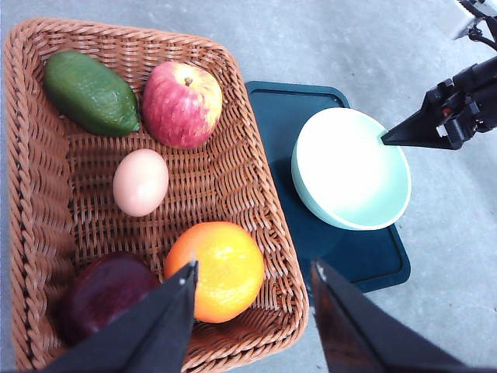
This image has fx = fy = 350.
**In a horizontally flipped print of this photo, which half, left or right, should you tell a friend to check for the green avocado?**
Right.

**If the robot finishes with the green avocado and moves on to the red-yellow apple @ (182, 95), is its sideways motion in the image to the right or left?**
Right.

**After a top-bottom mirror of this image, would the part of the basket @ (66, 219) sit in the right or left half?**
Left.

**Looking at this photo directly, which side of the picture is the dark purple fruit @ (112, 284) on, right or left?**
Left.

